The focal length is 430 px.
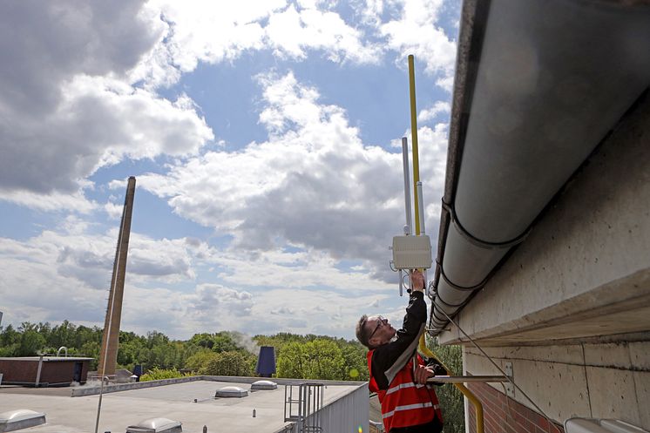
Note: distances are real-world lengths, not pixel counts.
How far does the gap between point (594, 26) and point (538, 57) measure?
3.6 inches

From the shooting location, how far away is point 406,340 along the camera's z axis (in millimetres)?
3115

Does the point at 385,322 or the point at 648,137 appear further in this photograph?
the point at 385,322

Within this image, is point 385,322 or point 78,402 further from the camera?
point 78,402

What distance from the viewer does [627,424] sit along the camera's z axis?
1567 millimetres

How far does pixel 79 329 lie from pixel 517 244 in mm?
90070

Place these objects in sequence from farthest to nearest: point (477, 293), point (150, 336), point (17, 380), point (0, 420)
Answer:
point (150, 336) → point (17, 380) → point (0, 420) → point (477, 293)

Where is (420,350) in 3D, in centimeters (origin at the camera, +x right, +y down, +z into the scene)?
(117, 164, 523)

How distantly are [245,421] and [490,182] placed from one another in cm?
1073

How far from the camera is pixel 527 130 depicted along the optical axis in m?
0.85

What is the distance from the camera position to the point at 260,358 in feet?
74.8

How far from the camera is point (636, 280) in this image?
2.73 feet

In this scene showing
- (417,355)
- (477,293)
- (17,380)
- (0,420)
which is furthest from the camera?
(17,380)

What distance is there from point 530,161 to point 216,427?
10.4m

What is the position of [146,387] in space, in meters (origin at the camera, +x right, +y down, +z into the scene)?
(-8.33, 7.98, 20.03)

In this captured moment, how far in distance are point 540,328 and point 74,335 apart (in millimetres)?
87539

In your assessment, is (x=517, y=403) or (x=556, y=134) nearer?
(x=556, y=134)

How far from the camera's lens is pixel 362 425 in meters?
17.0

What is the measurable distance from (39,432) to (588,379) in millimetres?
10461

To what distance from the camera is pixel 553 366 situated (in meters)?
2.65

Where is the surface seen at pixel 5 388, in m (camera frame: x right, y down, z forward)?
(-14.67, 7.89, 19.69)

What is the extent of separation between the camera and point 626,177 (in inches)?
35.6

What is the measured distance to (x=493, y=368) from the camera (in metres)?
4.89
